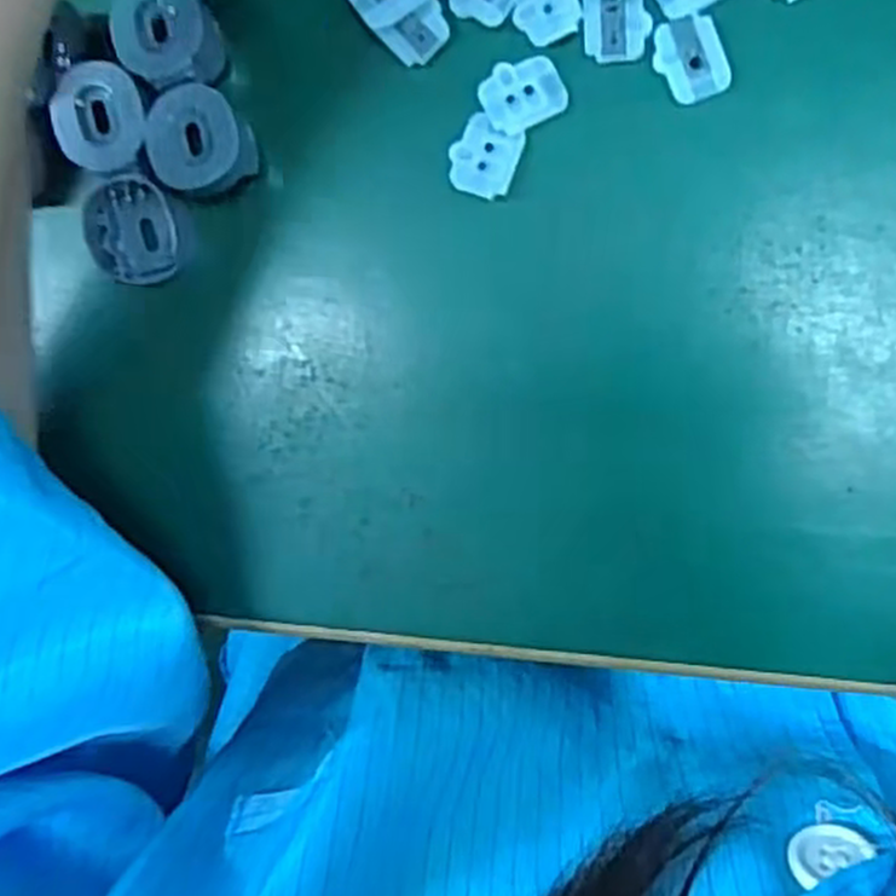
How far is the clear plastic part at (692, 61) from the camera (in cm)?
24.8
